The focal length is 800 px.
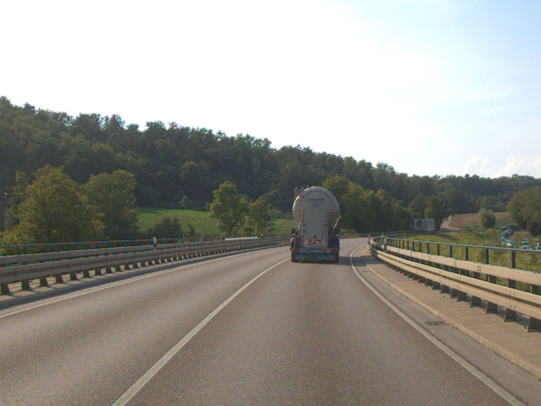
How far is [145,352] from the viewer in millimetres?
9112

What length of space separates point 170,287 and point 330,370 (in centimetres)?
1181

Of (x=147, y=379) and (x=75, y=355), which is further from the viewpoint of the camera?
(x=75, y=355)

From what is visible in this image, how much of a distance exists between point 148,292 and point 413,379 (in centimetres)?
1082

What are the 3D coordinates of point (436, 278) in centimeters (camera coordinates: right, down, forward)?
(425, 184, 2030)

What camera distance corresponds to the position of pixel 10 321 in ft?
39.7

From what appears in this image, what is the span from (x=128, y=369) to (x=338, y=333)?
12.2 ft

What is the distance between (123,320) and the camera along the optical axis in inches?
486

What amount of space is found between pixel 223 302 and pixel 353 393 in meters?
8.56

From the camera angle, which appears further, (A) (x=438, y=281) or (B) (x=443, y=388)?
(A) (x=438, y=281)

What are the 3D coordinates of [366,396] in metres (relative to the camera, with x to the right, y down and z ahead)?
(0.83, 1.58, 6.78)

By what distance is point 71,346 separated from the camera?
382 inches

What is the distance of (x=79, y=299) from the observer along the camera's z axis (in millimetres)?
15806

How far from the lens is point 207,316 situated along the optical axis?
13.0 meters

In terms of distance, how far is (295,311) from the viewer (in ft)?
44.9

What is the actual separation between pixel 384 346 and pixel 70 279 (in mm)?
12730

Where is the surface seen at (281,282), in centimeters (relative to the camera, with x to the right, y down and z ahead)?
(29, 201, 2109)

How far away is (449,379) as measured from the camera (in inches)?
300

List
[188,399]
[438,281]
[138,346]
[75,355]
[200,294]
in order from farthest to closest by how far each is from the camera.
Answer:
[438,281]
[200,294]
[138,346]
[75,355]
[188,399]

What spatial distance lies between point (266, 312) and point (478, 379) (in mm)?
6320

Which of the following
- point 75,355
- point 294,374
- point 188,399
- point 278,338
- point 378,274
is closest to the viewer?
point 188,399

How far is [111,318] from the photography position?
1265cm

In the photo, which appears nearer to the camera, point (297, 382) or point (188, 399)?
point (188, 399)
